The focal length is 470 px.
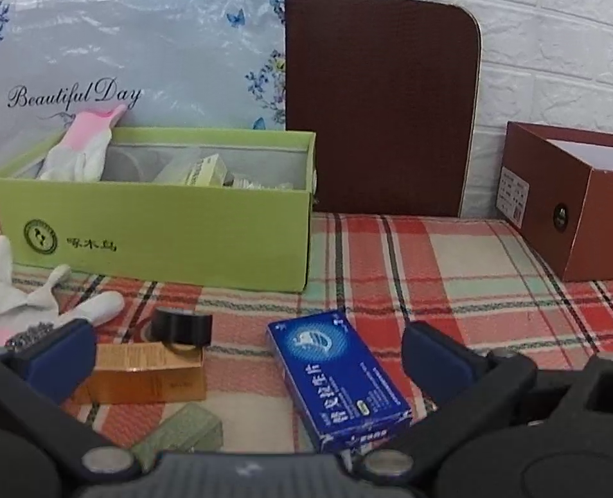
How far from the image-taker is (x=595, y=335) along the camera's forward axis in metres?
0.34

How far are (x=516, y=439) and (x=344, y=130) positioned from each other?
1.535 ft

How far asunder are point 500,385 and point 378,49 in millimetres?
452

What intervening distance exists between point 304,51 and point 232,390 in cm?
34.4

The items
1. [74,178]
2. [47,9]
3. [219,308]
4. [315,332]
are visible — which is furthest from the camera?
[47,9]

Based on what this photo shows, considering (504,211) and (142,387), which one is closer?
(142,387)

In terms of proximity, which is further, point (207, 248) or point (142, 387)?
point (207, 248)

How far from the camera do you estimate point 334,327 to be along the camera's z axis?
32.9 centimetres

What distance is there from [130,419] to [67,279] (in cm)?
17.4

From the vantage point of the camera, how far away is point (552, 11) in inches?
18.36

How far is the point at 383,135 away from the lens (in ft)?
1.66

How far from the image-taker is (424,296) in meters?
0.39

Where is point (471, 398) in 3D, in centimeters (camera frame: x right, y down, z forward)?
(2.9, 2.6, 7.8)

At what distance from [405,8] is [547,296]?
12.53 inches

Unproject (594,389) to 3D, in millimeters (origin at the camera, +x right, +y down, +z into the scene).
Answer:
(55, 28, 76)

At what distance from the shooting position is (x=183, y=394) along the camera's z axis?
0.27 meters

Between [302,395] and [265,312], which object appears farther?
[265,312]

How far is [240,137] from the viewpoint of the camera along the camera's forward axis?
1.580 feet

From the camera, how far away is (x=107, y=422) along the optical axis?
0.25 metres

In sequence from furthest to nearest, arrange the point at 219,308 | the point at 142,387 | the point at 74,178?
the point at 74,178 > the point at 219,308 > the point at 142,387

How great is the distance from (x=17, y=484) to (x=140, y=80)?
1.615 ft

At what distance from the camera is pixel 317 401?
26.7cm

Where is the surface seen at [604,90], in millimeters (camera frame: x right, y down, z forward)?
(396, -192, 510)
